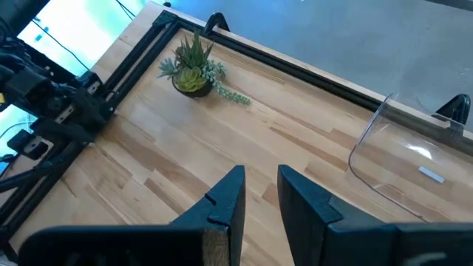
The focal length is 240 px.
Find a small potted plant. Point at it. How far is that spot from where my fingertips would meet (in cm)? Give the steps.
Where the fingertips would meet: pixel (264, 174), depth: about 10.9 cm
Small potted plant: pixel (194, 72), depth: about 54.5 cm
Ahead = object depth - fingertip depth = 54.5 - 10.9 = 43.6 cm
Right of the fingertips: about -11.7 cm
Down from the fingertips: about -15.7 cm
Total distance = sqrt(ahead^2 + right^2 + down^2) = sqrt(43.6^2 + (-11.7)^2 + (-15.7)^2) = 47.8 cm
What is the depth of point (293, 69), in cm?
56.4
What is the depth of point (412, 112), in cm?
46.4
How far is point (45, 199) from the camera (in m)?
0.620
